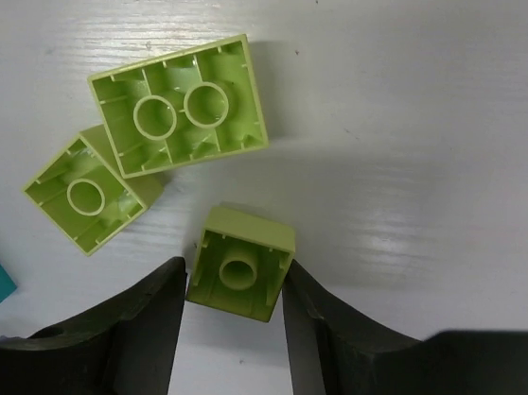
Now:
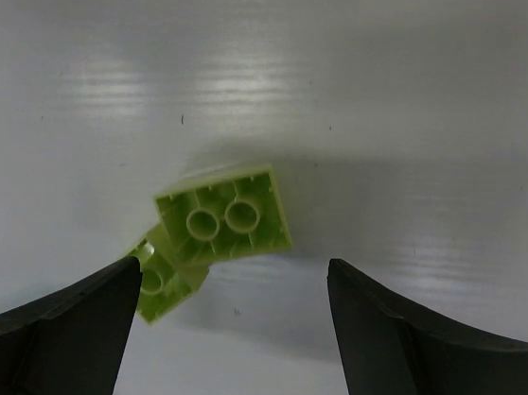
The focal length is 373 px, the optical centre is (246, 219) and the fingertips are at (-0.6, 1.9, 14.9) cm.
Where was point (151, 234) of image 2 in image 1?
[87, 133]
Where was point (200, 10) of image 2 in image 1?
out of view
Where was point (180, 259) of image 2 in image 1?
[126, 167]
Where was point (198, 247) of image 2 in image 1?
[149, 150]
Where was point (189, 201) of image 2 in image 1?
[137, 84]
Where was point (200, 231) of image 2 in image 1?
[151, 125]
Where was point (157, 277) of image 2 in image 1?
[96, 192]
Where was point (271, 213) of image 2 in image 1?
[243, 99]
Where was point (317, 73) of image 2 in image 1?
out of view
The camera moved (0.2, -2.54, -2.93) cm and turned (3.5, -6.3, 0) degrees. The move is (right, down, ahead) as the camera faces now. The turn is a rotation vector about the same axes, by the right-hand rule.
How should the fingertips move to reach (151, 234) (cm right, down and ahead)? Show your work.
Match in image 1: (87, 133)
Lens distortion: small
Corrected for the turn = (87, 133) rotated by (-3.5, 6.3, 0) degrees = (135, 160)
Disparity in y = 160 - 234 = -74 px
Pixels from centre = 160 - 219 = -59 px
Depth = (focal length × move down - pixels from centre × move ahead) / disparity = (373 × (-2.54) - (-59) × (-2.93)) / (-74) = (-947.42 - 172.87) / (-74) = -1120.29 / (-74) = 15.1 cm
Right of the camera = (x - centre x) × depth / focal length = (151 - 246) × 15.1 / 373 = -3.8 cm
Down from the camera = (y - centre y) × depth / focal length = (234 - 219) × 15.1 / 373 = 0.6 cm
Offset = (right, down, depth) - fingertips = (-3.8, 0.6, 15.1) - (-0.6, 1.9, 14.9) = (-3.2, -1.3, 0.2) cm
Would closing now pinch that exact spot? maybe
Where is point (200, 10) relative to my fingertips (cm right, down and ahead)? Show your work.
Match in image 1: out of view, so can't triangulate
Depth by eye ≈ 13.5 cm
Right of the camera = (x - centre x) × depth / focal length = (200 - 246) × 13.5 / 373 = -1.7 cm
Down from the camera = (y - centre y) × depth / focal length = (10 - 219) × 13.5 / 373 = -7.6 cm
Offset = (right, down, depth) - fingertips = (-1.7, -7.6, 13.5) - (-0.6, 1.9, 14.9) = (-1.1, -9.5, -1.4) cm
Would closing now pinch that exact spot? no
